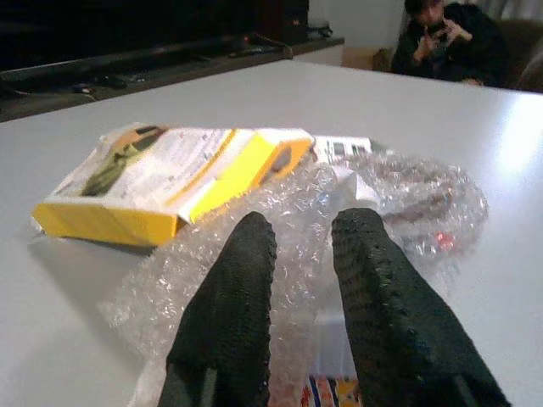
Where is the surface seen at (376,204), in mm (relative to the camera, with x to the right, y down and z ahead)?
(41, 1, 138)

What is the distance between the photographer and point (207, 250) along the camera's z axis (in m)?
0.128

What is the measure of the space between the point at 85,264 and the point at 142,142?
0.094m

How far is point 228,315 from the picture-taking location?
6.2cm

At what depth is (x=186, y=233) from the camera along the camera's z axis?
0.144 meters

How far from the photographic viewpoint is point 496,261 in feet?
0.757

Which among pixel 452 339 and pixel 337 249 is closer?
pixel 452 339

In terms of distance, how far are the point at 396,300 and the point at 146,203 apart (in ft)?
0.516

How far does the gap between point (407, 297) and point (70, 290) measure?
0.222 m

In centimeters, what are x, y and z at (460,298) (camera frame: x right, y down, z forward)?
(11.1, 5.7, 20.4)

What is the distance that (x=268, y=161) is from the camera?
202 millimetres

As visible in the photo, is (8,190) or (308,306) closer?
(308,306)

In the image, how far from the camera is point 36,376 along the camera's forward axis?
0.164 m

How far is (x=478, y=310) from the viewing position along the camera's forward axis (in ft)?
0.645

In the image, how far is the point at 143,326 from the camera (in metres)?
0.130

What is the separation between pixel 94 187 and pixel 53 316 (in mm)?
80

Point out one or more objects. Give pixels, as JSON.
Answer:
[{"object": "bubble wrap", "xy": [340, 204]}]

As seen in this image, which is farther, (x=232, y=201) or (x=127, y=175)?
(x=127, y=175)
